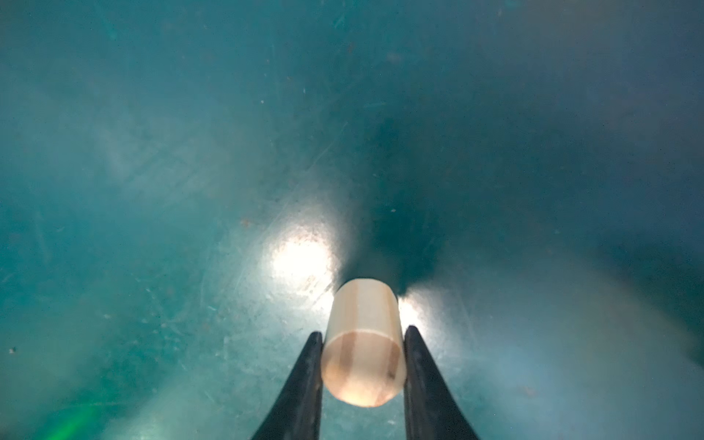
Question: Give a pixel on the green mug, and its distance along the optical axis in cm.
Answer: I can't spot any green mug.

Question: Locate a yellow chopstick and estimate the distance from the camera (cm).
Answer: I don't see any yellow chopstick in this image.

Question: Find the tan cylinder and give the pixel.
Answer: 361,366

